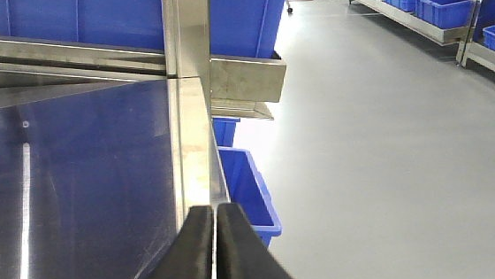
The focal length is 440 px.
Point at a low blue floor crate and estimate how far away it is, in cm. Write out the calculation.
Location: (446, 7)
Edges: (415, 13), (471, 4)
Apparent size = sqrt((471 - 415)^2 + (13 - 4)^2) = 57 px
Real size: about 38.3 cm
Distance = focal length * real size / apparent size = 440 * 38.3 / 57 = 295.6 cm
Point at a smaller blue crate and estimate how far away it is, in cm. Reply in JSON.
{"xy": [248, 191], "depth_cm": 106.7}
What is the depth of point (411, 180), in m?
1.76
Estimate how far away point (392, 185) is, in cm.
173.4
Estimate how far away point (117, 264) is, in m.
0.31
